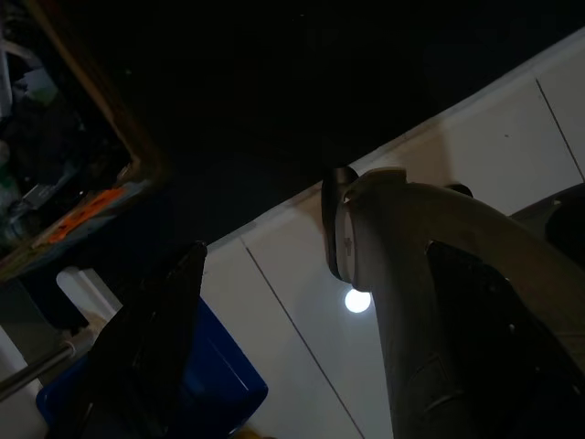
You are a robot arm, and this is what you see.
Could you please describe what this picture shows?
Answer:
A dimly lit view looks down on a pale tiled floor with a large curved grey object on the right, a blue plastic item at the lower left, and an open container of clutter at the upper left, with dark gripper fingers in front.
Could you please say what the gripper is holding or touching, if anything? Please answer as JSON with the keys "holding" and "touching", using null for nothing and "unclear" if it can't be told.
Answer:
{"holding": null, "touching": "unclear"}
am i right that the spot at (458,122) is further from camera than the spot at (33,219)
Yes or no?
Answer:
Yes.
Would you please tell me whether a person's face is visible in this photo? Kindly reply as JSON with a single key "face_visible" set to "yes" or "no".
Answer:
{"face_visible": "no"}
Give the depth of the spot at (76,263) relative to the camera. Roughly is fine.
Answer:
65 centimeters.
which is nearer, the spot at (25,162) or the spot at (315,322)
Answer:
The spot at (25,162).
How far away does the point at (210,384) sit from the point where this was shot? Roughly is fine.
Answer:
68 centimeters.
